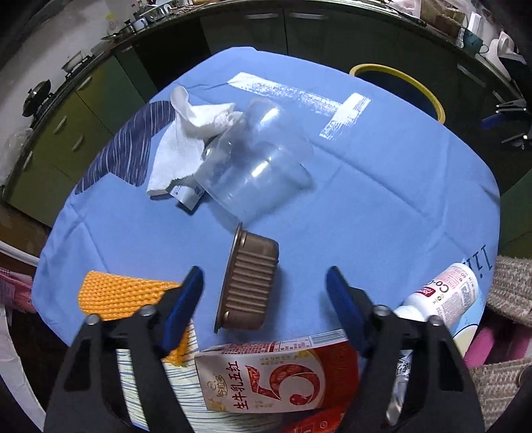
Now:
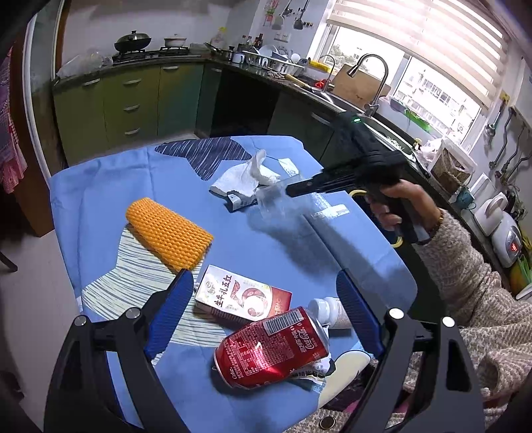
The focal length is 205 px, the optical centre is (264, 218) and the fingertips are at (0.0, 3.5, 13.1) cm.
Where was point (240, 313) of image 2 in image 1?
[280, 407]
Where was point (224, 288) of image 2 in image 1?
[237, 382]
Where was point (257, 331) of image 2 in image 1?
out of view
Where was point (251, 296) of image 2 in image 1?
[286, 379]
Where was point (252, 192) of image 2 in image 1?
[200, 161]
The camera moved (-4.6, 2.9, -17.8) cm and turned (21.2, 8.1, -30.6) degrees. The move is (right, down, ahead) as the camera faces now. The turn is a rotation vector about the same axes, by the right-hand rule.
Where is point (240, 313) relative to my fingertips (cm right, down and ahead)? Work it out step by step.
Same point in image 1: (280, 407)
Lens distortion: too large to triangulate
Depth by eye ~ 21.7 cm
Right of the camera ~ -2.7 cm
Down from the camera ~ 10.9 cm
From the fingertips = (right, down, depth) - fingertips = (-2.7, 10.9, 21.7) - (0.0, 3.5, 13.1) = (-2.7, 7.4, 8.6) cm
Between the fingers? no
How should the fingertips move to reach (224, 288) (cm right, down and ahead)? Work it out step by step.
Same point in image 1: (237, 382)
Lens distortion: too large to triangulate
Depth by eye ~ 23.3 cm
Right of the camera ~ -4.7 cm
Down from the camera ~ 8.4 cm
From the fingertips = (right, down, depth) - fingertips = (-4.7, 8.4, 23.3) - (0.0, 3.5, 13.1) = (-4.7, 4.9, 10.2) cm
Between the fingers? no
